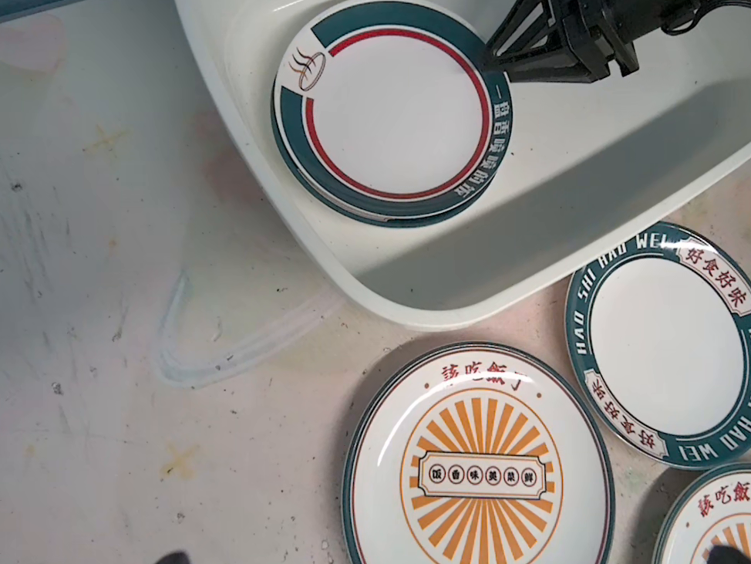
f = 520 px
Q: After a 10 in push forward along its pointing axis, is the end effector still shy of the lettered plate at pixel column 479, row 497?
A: No.
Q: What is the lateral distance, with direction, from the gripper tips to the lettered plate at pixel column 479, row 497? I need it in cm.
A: Around 1.9 cm to the right.
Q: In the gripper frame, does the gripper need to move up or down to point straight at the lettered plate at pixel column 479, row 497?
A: You'd move down.
